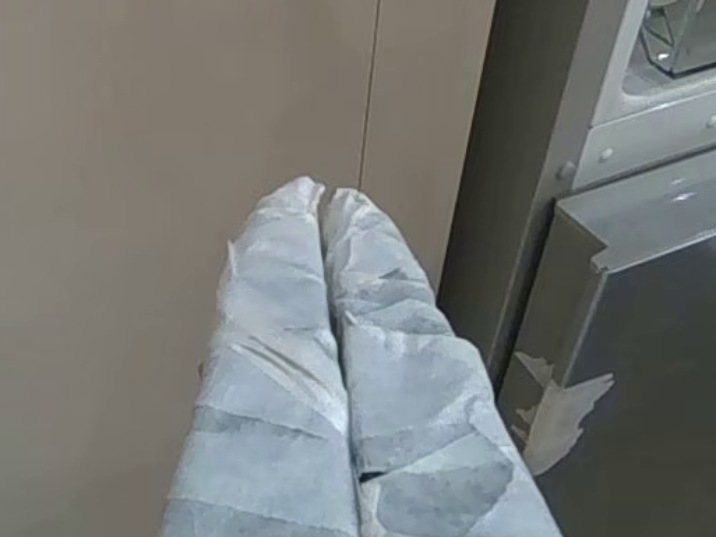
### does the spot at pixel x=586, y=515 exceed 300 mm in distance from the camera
Yep

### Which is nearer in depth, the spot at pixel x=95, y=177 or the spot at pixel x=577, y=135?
spot at pixel x=95, y=177

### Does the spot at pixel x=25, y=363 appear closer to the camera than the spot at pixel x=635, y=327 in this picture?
Yep

